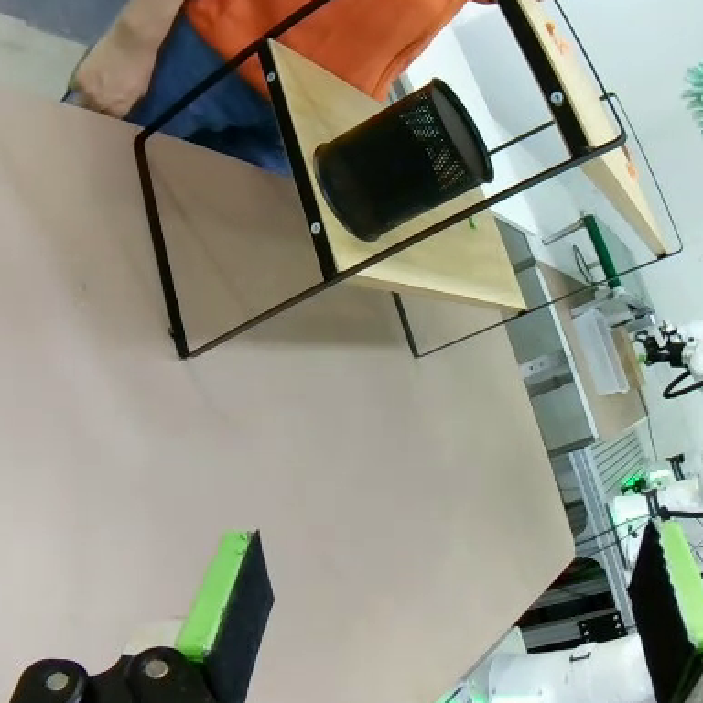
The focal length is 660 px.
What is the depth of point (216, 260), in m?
0.65
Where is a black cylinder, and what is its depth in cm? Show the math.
Pixel: (414, 156)
Endpoints: (326, 200), (472, 124)
Apparent span = √((472 − 326)² + (200 − 124)²) = 165 px
True span ≈ 10.8 cm
Depth = focal length × true span ÷ apparent span = 660 × 10.8 ÷ 165 = 43.2 cm
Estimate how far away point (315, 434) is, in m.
0.69
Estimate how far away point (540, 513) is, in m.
1.18
